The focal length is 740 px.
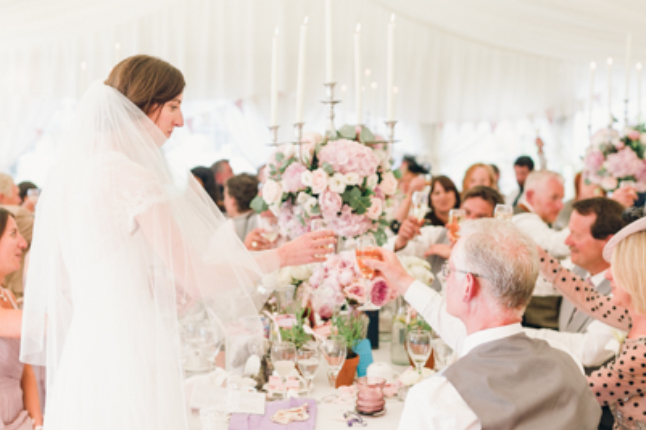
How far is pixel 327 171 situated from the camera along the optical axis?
8.73ft

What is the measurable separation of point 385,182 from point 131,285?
1106mm

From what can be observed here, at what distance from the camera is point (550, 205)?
5.16 m

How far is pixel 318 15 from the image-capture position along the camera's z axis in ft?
31.0

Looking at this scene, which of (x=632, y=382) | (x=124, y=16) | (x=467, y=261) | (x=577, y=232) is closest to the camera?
(x=467, y=261)

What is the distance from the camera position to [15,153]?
8664 millimetres

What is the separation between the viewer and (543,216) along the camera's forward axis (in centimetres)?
520

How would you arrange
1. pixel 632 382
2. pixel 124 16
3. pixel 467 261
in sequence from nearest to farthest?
pixel 467 261, pixel 632 382, pixel 124 16

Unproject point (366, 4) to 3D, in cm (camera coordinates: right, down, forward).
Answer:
(55, -269, 942)

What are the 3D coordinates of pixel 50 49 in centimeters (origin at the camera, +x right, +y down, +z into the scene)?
(-332, -202, 875)

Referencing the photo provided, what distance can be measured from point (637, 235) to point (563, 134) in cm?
802

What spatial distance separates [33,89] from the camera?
8720 mm

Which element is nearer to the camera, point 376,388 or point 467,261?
point 467,261

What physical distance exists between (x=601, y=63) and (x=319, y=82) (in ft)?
10.9

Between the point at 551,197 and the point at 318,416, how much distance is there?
3337 mm

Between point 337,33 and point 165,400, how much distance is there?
25.8 ft

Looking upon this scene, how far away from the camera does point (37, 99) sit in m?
8.71

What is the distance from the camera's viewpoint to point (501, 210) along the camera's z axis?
8.68 ft

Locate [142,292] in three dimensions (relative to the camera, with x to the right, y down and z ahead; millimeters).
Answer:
(-510, 219, 2073)

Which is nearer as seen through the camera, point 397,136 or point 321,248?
point 321,248

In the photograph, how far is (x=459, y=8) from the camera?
7.97m

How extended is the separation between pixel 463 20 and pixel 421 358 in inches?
263

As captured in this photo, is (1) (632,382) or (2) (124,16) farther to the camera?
(2) (124,16)
